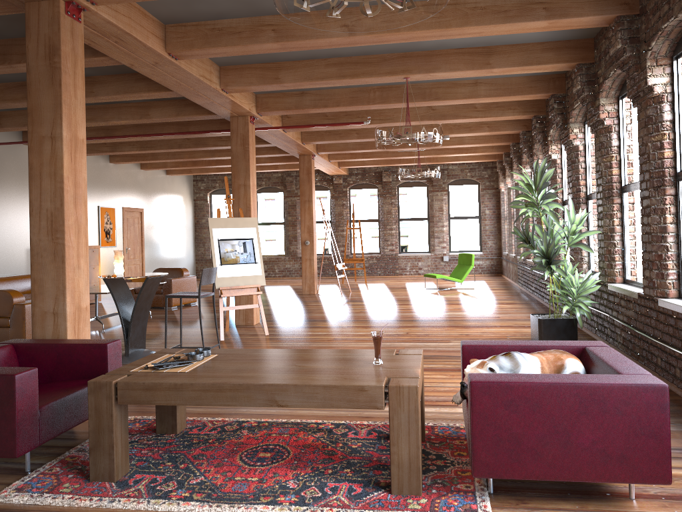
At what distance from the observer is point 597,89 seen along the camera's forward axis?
6.42 metres

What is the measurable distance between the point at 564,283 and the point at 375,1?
4.55m

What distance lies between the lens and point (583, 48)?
6535 mm

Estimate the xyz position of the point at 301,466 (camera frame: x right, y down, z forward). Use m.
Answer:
(-0.22, 1.31, 3.26)

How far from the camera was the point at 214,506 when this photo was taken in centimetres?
280

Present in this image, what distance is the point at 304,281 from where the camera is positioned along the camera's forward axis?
13031mm

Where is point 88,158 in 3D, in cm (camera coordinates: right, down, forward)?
(-555, -155, 1299)

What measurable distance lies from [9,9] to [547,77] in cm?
638

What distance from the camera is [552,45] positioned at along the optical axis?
21.6 ft

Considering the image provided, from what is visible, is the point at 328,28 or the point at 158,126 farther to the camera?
the point at 158,126

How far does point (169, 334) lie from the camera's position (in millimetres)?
8060

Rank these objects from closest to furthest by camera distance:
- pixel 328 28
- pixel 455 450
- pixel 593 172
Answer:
pixel 328 28, pixel 455 450, pixel 593 172

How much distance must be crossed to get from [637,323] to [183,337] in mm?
5360

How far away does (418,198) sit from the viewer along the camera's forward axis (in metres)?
17.6

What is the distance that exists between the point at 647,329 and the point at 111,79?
6632 millimetres

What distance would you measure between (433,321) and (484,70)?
3691 millimetres

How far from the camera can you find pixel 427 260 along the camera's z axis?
17.4 meters

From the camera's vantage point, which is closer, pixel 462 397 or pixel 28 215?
pixel 462 397

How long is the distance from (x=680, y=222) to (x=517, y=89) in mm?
3729

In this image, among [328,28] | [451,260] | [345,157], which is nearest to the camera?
[328,28]

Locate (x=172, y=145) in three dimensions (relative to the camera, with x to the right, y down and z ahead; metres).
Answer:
(-3.43, -1.70, 11.99)

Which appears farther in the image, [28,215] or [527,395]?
[28,215]

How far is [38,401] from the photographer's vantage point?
3303 millimetres
